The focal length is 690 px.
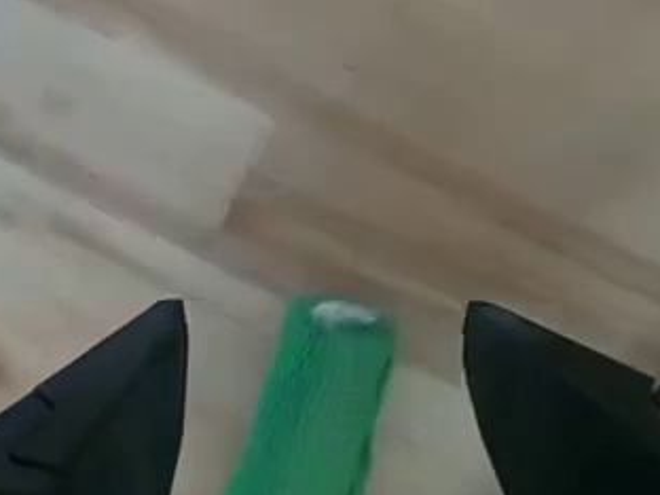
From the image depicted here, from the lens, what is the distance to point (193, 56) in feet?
0.587

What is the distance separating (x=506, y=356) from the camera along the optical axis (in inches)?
3.66

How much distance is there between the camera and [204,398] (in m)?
0.198

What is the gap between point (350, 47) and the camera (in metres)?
0.175

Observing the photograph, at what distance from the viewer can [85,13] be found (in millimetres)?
179

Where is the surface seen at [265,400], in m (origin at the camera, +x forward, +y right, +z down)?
(0.193, -0.018, 0.043)

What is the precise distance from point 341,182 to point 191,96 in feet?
0.153

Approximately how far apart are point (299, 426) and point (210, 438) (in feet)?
0.095

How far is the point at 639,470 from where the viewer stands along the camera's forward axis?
6.8cm

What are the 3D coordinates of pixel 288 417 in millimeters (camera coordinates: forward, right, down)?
(190, -12, 46)

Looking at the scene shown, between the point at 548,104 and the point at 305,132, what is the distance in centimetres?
6.1

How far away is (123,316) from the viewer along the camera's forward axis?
0.196 metres

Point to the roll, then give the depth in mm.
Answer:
(307, 430), 190 mm

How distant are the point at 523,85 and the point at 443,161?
27 mm

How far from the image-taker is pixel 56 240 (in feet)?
0.634
